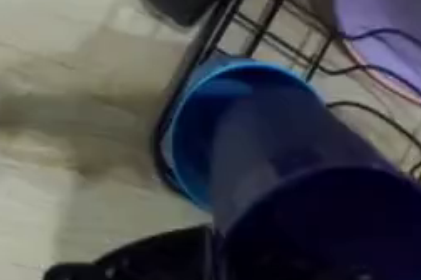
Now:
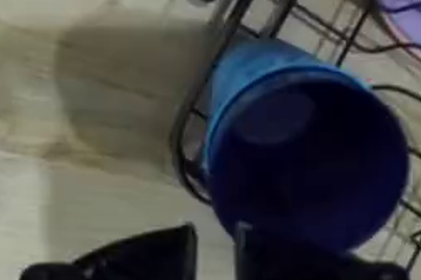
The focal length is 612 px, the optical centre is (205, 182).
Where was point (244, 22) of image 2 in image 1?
[220, 46]
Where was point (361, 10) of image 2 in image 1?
[326, 38]
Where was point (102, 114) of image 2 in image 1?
[93, 126]
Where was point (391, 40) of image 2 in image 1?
[352, 63]
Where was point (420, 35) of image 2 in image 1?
[377, 59]
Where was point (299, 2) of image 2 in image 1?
[270, 30]
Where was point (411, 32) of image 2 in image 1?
[369, 56]
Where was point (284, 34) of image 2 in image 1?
[258, 58]
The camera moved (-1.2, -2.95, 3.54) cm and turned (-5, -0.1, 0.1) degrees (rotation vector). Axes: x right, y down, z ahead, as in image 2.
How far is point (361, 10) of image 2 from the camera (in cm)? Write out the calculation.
In image 1: (326, 38)
Lens distortion: small
With the camera's turn undone = (326, 38) rotated by (5, 0.1, -0.1) degrees = (330, -20)
Shift in x = 330 − 361 = -31 px
Pixels from centre = 330 − 205 = 125 px
Depth = (focal length × move right − pixels from centre × move ahead) ÷ shift = (612 × (-1.2) − 125 × 3.54) ÷ (-31) = (-734.4 − 442.5) ÷ (-31) = -1176.9 ÷ (-31) = 38.0 cm
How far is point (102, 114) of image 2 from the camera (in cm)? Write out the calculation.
In image 1: (93, 126)
Lens distortion: small
With the camera's turn undone = (93, 126) rotated by (5, 0.1, -0.1) degrees = (93, 72)
Shift in y = 72 − 114 = -42 px
Pixels from centre = 72 − 182 = -110 px
Depth = (focal length × move down − pixels from centre × move ahead) ÷ shift = (612 × (-2.95) − (-110) × 3.54) ÷ (-42) = (-1805.4 − (-389.4)) ÷ (-42) = -1416 ÷ (-42) = 33.7 cm
